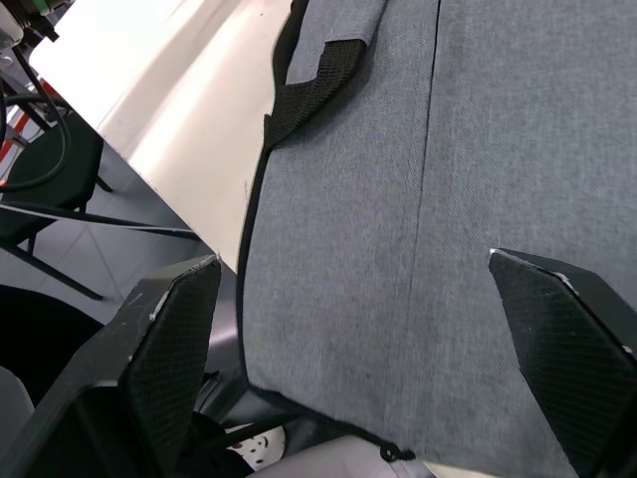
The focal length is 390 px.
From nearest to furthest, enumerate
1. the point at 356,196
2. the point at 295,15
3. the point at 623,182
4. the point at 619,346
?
1. the point at 619,346
2. the point at 623,182
3. the point at 356,196
4. the point at 295,15

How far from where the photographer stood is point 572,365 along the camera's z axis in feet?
0.233

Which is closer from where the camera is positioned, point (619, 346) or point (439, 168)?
point (619, 346)

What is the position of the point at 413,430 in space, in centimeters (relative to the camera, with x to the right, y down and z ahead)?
(3.0, 6.2, 12.3)

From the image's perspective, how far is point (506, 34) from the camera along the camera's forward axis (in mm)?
154

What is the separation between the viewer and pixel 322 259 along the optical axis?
162 mm

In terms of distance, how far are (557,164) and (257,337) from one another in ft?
0.431

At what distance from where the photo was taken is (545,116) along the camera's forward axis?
134 mm

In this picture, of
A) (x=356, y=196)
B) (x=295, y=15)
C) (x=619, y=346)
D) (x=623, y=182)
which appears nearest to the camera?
(x=619, y=346)

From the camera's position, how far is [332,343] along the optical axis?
0.147m

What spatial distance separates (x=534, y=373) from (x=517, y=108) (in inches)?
3.86

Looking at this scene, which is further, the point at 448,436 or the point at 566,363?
the point at 448,436

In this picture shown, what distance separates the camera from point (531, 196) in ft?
0.418

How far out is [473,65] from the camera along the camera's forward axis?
0.155m

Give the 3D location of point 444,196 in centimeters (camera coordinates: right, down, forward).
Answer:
(4.6, -1.4, 14.2)

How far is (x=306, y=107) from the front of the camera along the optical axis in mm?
194

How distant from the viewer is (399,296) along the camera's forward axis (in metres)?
0.139

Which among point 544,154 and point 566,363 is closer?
point 566,363

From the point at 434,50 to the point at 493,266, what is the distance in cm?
10.8

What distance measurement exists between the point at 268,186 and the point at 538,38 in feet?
0.432

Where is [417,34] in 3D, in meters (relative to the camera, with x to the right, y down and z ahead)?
(0.045, -0.092, 0.176)

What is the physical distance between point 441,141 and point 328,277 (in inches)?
2.70
